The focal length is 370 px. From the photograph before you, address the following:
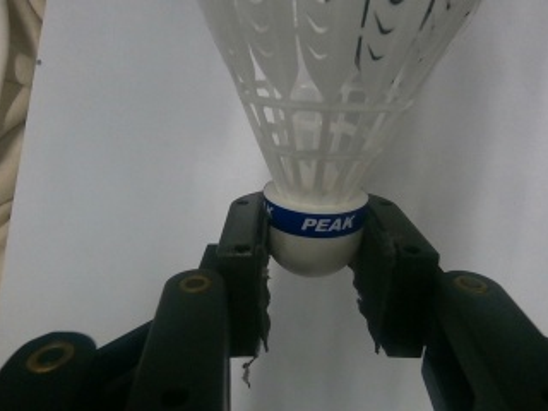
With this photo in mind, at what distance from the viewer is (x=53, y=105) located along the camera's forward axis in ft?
0.582

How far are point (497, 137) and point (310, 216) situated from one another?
0.188 m

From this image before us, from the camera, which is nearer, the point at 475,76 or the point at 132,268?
the point at 132,268

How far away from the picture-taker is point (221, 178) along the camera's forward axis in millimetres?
189

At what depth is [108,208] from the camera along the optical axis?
0.181 m

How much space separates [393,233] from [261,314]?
0.031m

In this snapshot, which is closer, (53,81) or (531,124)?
(53,81)

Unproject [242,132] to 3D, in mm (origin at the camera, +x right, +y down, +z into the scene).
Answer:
(-16, -37, 190)

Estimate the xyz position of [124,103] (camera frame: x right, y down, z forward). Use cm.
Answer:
(-7.3, -5.0, 18.2)

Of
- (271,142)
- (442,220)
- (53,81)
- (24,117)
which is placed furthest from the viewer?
(24,117)

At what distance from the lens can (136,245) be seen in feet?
0.601

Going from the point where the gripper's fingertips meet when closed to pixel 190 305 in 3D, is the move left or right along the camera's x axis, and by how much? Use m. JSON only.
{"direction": "left", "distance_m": 0.022}

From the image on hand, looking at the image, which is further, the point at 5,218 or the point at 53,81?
the point at 5,218

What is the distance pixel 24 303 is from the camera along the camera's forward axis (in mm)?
176

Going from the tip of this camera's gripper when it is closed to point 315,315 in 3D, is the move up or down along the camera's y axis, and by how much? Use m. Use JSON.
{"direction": "down", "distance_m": 0.052}

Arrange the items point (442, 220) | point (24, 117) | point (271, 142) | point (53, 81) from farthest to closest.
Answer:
point (24, 117) > point (442, 220) > point (53, 81) > point (271, 142)

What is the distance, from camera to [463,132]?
0.207 m

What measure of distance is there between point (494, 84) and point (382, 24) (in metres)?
0.196

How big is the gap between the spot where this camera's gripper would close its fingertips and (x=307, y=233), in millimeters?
40

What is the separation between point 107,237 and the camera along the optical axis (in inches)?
7.14

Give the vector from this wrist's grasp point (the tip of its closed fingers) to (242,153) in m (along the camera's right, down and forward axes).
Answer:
(-0.025, -0.033, 0.077)

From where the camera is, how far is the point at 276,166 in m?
0.069

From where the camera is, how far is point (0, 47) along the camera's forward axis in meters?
0.215

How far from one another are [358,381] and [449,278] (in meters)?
0.154

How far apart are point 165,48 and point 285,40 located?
152 mm

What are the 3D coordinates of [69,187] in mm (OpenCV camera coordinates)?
(-99, -9, 179)

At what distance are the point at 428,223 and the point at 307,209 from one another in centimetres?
15.6
